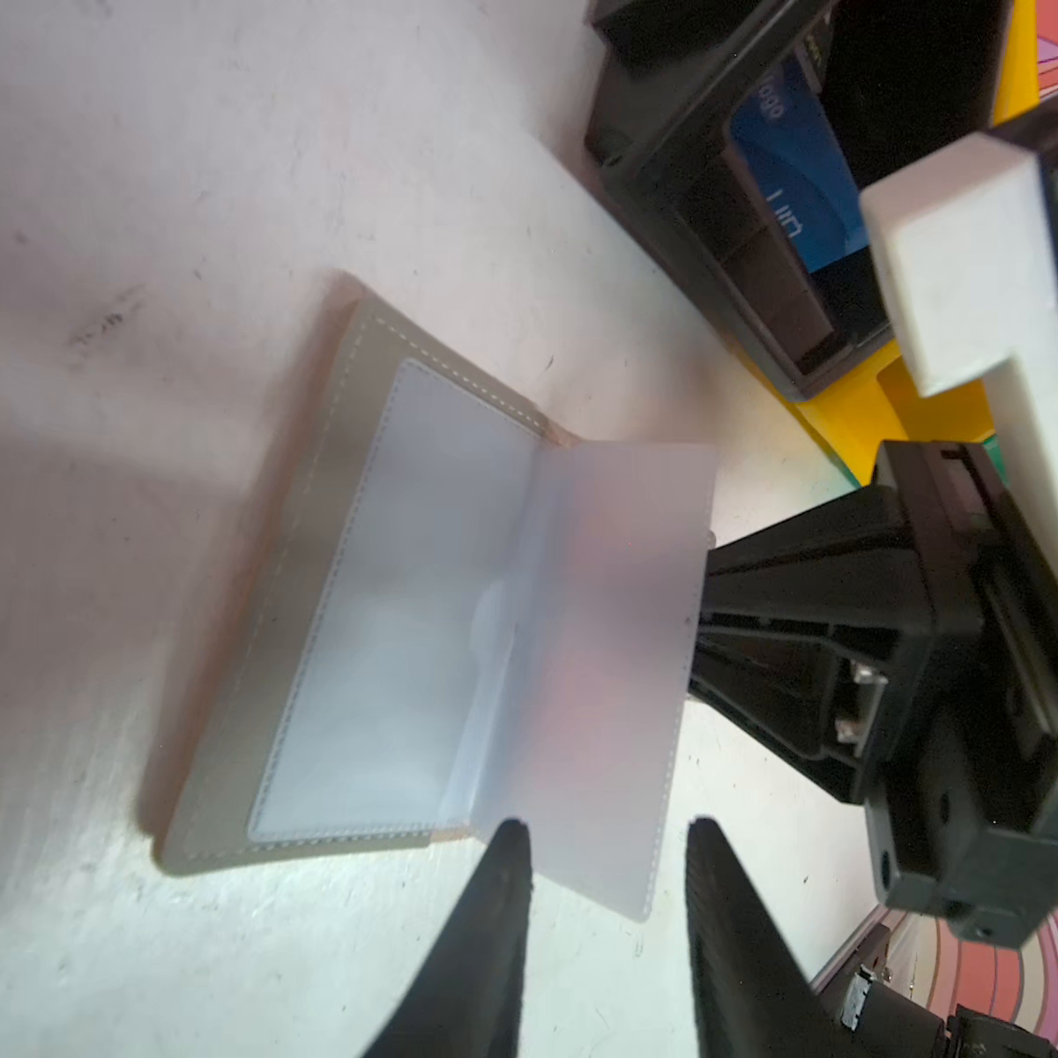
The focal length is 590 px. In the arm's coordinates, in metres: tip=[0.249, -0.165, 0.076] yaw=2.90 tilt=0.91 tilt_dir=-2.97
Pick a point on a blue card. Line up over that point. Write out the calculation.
Blue card: pixel (800, 183)
Spot straight below the gripper: (386, 732)
Error right in the picture ≈ 0.114 m
Error up in the picture ≈ 0.130 m
Picture right, in the arm's axes = (cos(yaw), sin(yaw)) = (cos(2.90), sin(2.90)) = (-0.971, 0.239)
Picture up, in the arm's axes = (-sin(yaw), cos(yaw)) = (-0.239, -0.971)
Move = error right × picture right + error up × picture up = 0.114 × (-0.971, 0.239) + 0.130 × (-0.239, -0.971) = (-0.142, -0.099) m
Target = tip + move = (0.249, -0.165) + (-0.142, -0.099) = (0.107, -0.264) m
Distance to move = √((-0.142)² + (-0.099)²) = 0.173 m
Lined up before the move (within 0.02 m)? 0.173 ≥ 0.02, so no
